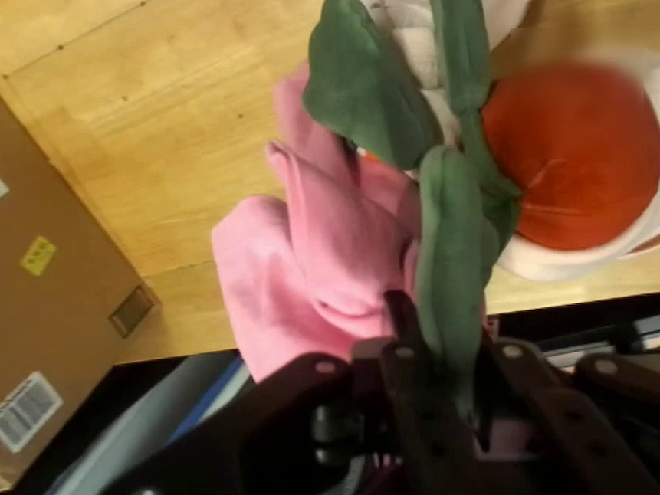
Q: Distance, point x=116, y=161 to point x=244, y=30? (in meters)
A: about 0.254 m
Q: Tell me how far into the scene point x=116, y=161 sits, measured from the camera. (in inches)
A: about 27.7 in
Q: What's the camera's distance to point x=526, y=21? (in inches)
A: about 19.1 in
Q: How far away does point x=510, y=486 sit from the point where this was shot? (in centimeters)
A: about 8.9 cm
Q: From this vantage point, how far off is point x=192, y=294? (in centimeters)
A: about 79.9 cm
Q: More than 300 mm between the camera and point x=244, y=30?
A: yes
